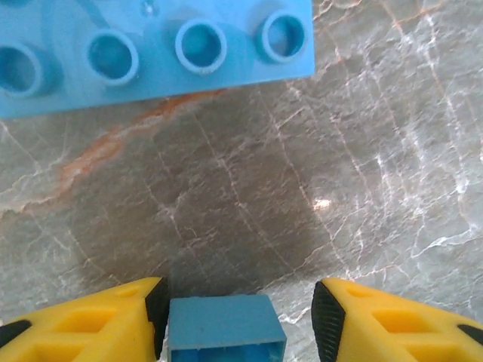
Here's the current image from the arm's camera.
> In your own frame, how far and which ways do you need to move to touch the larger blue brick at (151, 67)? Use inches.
0.7 in to the left, 2.6 in up and 0.3 in back
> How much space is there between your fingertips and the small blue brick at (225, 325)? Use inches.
About 0.5 in
